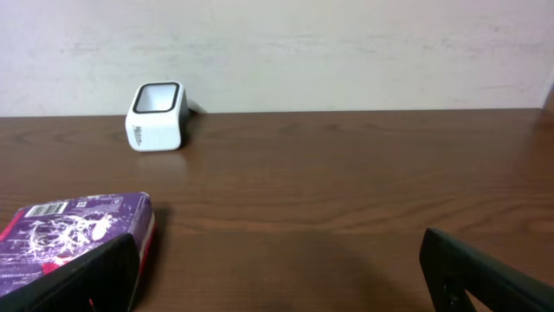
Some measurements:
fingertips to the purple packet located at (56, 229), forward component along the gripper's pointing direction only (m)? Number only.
0.126

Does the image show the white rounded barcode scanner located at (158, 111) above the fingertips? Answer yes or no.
yes

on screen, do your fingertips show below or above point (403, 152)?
below

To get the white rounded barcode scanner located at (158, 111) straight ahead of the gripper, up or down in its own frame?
down

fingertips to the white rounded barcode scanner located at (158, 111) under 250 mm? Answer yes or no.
no

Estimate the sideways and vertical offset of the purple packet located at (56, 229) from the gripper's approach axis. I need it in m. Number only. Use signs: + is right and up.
[-0.197, -0.094]

